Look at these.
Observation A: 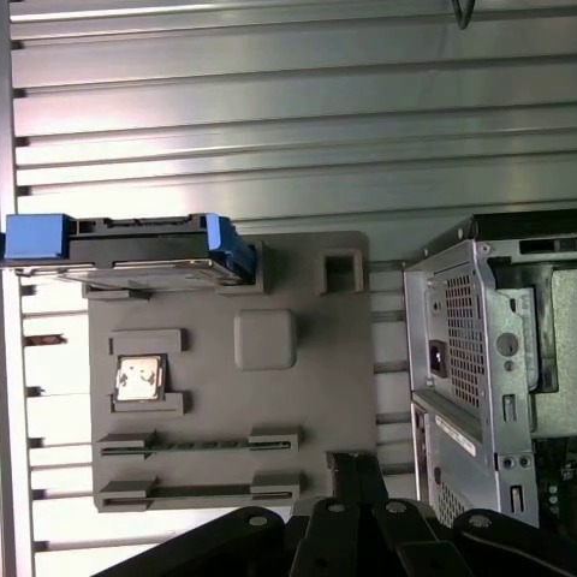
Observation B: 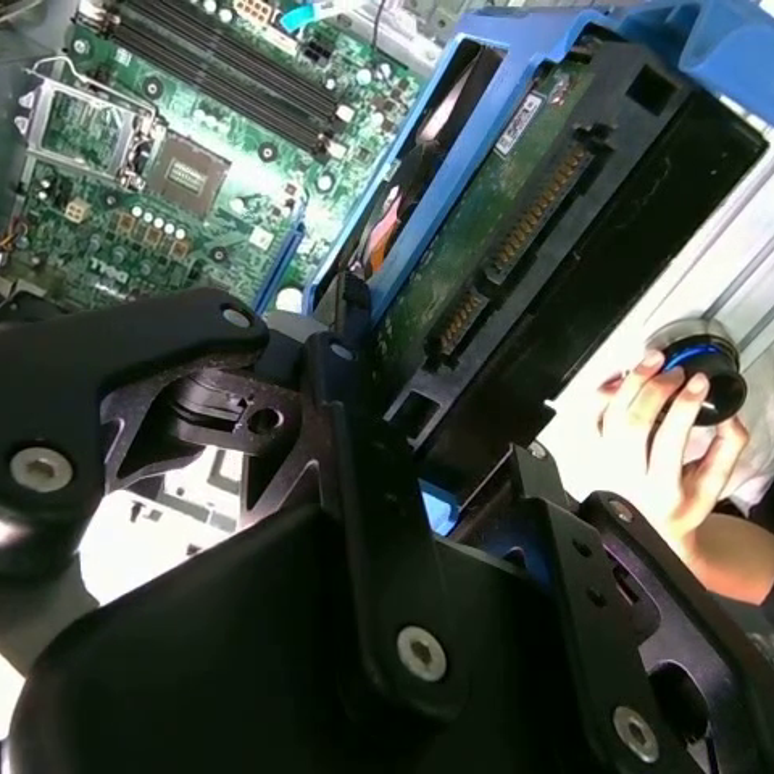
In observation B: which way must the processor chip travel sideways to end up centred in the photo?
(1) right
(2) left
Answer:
1
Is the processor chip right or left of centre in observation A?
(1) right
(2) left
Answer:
2
